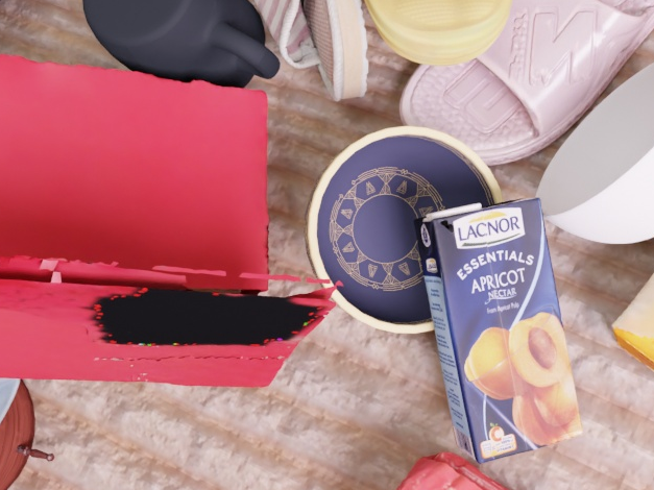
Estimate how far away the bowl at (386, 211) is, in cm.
54.5
